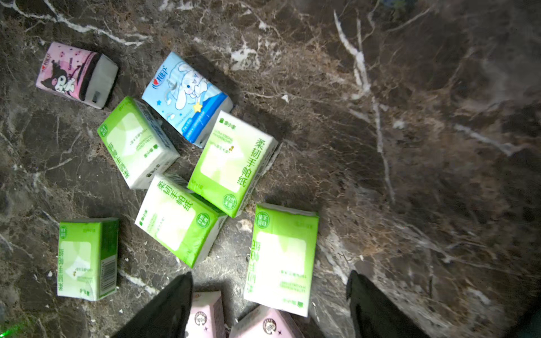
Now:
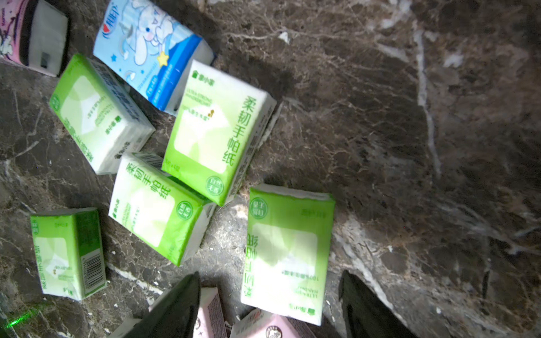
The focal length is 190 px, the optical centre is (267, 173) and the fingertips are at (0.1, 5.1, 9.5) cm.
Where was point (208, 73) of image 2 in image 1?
[231, 120]
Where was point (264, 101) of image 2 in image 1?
[270, 142]
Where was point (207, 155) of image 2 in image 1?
[225, 178]
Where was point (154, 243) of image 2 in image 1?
[174, 247]
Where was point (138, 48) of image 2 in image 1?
[179, 97]
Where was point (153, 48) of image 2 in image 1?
[191, 99]
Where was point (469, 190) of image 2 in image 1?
[414, 213]
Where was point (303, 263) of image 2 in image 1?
[295, 264]
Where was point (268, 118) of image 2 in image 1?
[272, 153]
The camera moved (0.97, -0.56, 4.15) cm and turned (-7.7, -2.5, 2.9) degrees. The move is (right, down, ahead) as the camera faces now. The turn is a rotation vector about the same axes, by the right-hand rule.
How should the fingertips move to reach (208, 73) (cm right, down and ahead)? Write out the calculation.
Same point in image 1: (231, 120)
Lens distortion: small
Without the rotation = (231, 120) rotated by (7.7, 2.5, -2.9) degrees = (235, 94)
Disparity in x = 235 - 208 = 27 px
Pixels from centre = 235 - 267 = -32 px
Depth = (focal length × move right - pixels from centre × move ahead) / disparity = (190 × 0.97 - (-32) × 4.15) / 27 = (184.3 - (-132.8)) / 27 = 317.1 / 27 = 11.7 cm
Right of the camera ≈ -3.7 cm
Down from the camera ≈ -5.7 cm
From the fingertips = (right, down, depth) - fingertips = (-3.7, -5.7, 11.7) - (0.1, 5.1, 9.5) = (-3.8, -10.8, 2.2) cm
Between the fingers? no
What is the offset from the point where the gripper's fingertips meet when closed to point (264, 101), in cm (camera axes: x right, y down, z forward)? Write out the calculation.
Same point in image 1: (270, 142)
Lens distortion: small, but non-square pixels can throw off triangulation
Depth ≈ 11.2 cm
Right of the camera ≈ -0.2 cm
Down from the camera ≈ -4.0 cm
From the fingertips = (right, down, depth) - fingertips = (-0.2, -4.0, 11.2) - (0.1, 5.1, 9.5) = (-0.3, -9.1, 1.7) cm
Between the fingers? no
